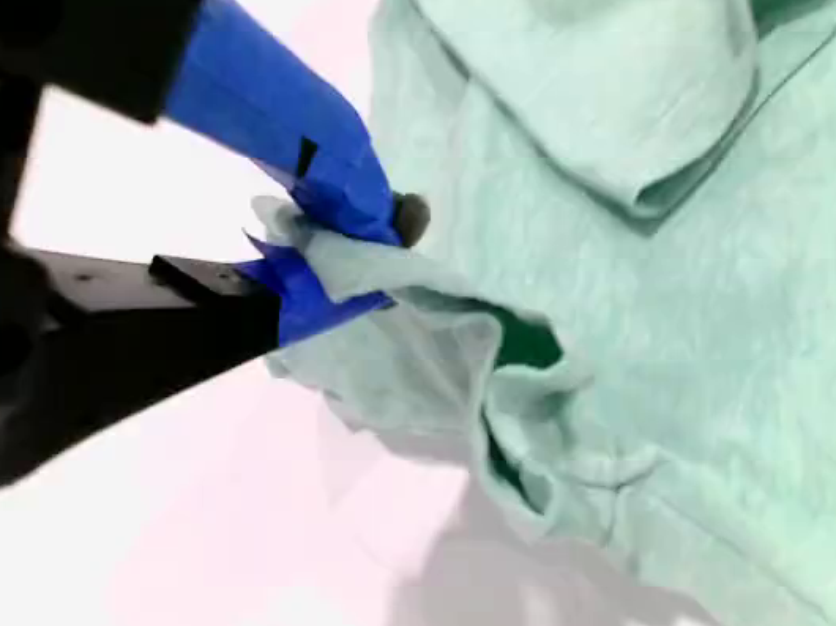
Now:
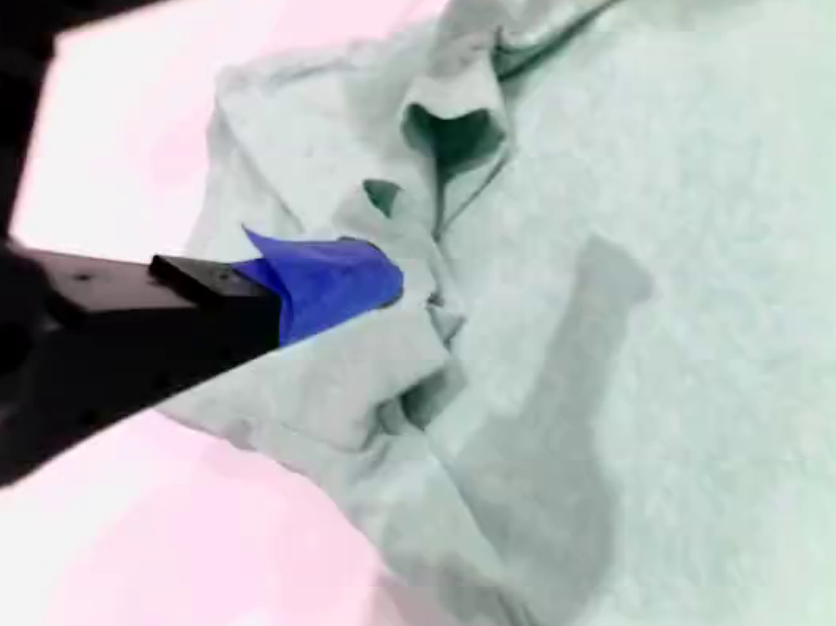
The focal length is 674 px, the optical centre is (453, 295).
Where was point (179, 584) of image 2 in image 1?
[380, 579]
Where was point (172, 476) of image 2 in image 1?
[357, 448]
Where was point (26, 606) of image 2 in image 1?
[175, 594]
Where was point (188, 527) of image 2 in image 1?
[386, 510]
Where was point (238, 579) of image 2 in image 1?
[468, 578]
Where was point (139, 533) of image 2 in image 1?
[318, 515]
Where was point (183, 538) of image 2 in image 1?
[381, 523]
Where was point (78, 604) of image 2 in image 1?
[243, 596]
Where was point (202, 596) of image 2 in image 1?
[416, 597]
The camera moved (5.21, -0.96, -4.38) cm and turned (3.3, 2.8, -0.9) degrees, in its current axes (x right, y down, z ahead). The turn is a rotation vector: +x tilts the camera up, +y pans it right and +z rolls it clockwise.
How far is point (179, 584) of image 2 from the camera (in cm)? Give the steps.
In image 1: (380, 579)
Lens distortion: too large to triangulate
Estimated depth ≈ 19.6 cm
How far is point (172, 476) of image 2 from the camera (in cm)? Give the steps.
In image 1: (357, 448)
Lens distortion: too large to triangulate
Estimated depth ≈ 20.7 cm
